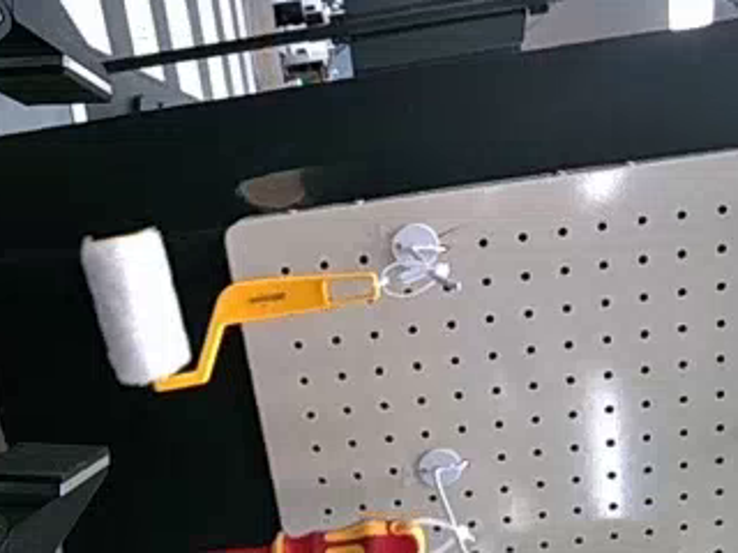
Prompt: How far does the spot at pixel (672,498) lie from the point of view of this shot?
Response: 16 inches.

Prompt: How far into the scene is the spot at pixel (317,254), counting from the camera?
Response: 14 inches.

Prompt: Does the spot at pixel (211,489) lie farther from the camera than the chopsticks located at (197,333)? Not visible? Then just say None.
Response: None

